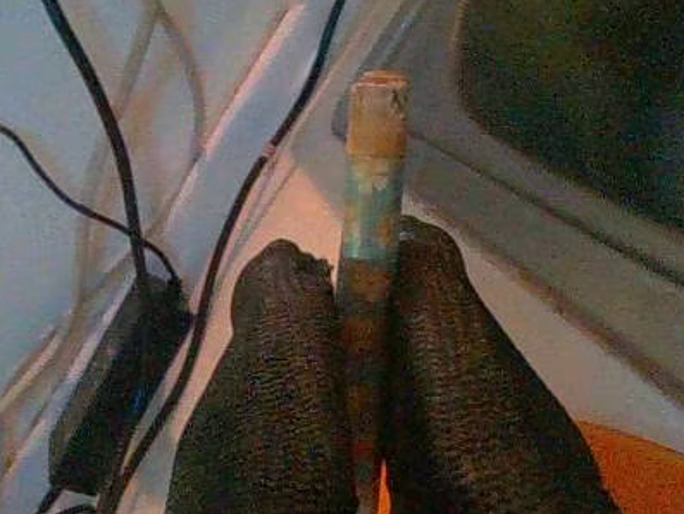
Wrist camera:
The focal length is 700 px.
[request] In this picture, how far from the camera is the thin stick at 373,175?
[reply] That's 8.1 centimetres.
[request] how far is the spot at pixel 359,399 from the thin stick at 373,175 in real life
[reply] About 2.7 centimetres, straight-line.
[request] Judging by depth only, is the spot at pixel 359,399 nearer to the viewer than the spot at pixel 667,256?
[reply] Yes
[request] what's the real distance the spot at pixel 393,207 to the spot at pixel 476,12
[reply] About 28.1 centimetres.
[request] Work out whether the spot at pixel 476,12 or the spot at pixel 390,468 is the more distant one.
[reply] The spot at pixel 476,12, by depth.
[request] How much distance separates the camera from the spot at pixel 419,225?
[reply] The depth is 9.3 centimetres.
[request] which of the spot at pixel 393,207 and the spot at pixel 483,249 does the camera see from farther away
[reply] That would be the spot at pixel 483,249.
